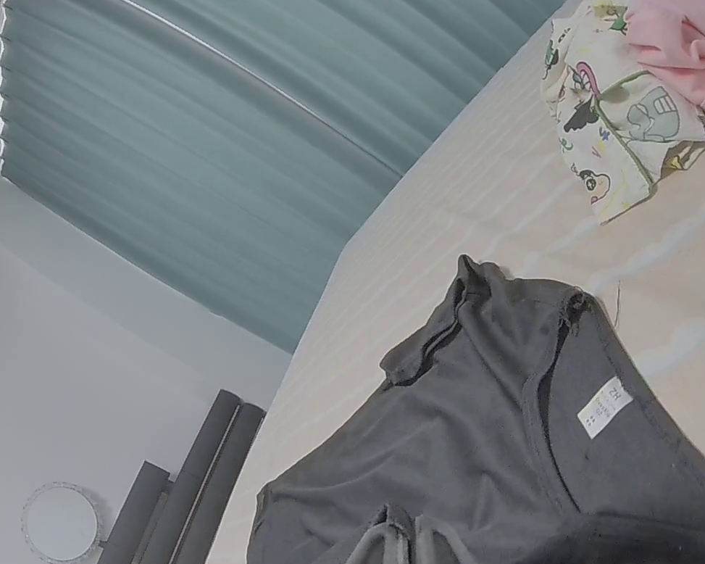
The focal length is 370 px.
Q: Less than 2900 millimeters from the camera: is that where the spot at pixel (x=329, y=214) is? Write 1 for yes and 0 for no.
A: 1
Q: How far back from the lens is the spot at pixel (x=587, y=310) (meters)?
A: around 0.220 meters
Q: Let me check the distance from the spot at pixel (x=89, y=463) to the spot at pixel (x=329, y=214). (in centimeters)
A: around 200.4 centimeters
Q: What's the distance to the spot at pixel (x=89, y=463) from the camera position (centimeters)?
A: around 184.1 centimeters
